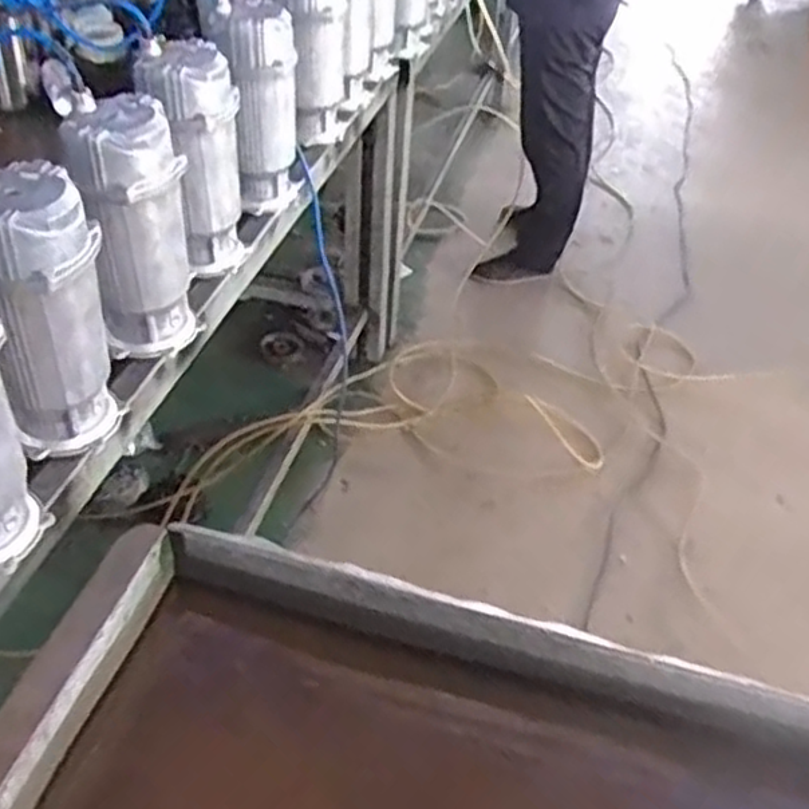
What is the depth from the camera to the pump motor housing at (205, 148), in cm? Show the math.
Opposite edges: (155, 38), (227, 272)
Real size across the view: about 33.2 cm
Apparent size = sqrt((227 - 155)^2 + (272 - 38)^2) = 245 px
Focal length: about 890 px
Distance from the camera = focal length * real size / apparent size = 890 * 33.2 / 245 = 120.6 cm
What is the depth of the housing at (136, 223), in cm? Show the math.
Opposite edges: (84, 90), (153, 358)
Real size across the view: about 34.0 cm
Apparent size = sqrt((153 - 84)^2 + (358 - 90)^2) = 277 px
Distance from the camera = focal length * real size / apparent size = 890 * 34.0 / 277 = 109.2 cm
